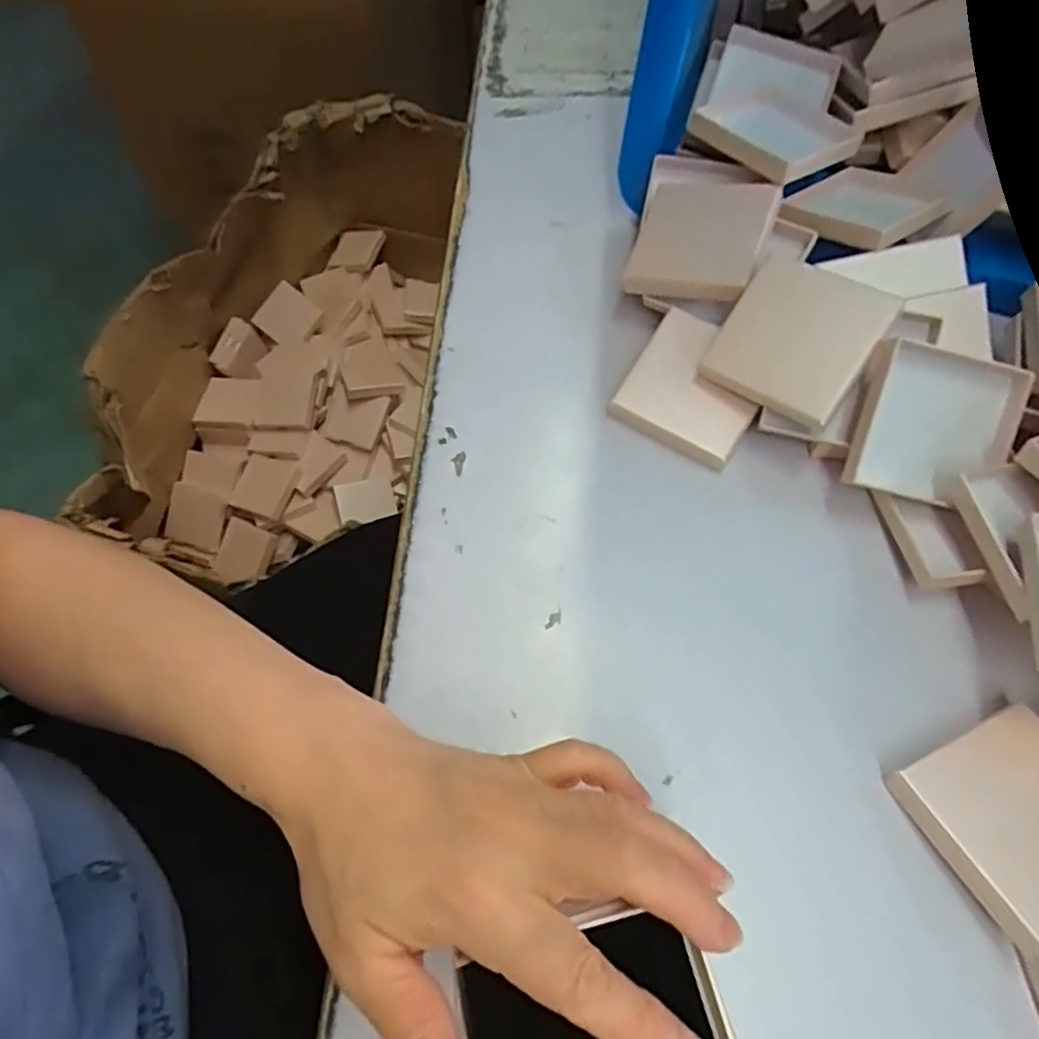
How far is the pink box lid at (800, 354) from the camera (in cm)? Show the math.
Opposite edges: (838, 274), (760, 406)
Real size ≈ 8.2 cm
Size in the image = √((838 - 760)² + (406 - 274)²) = 153 px
Focal length ≈ 650 px
Depth = focal length × real size / size in the image = 650 × 8.2 / 153 = 34.8 cm
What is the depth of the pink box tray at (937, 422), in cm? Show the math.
Opposite edges: (863, 403), (1013, 443)
Real size ≈ 8.0 cm
Size in the image = √((1013 - 863)² + (443 - 403)²) = 155 px
Depth = focal length × real size / size in the image = 650 × 8.0 / 155 = 33.5 cm
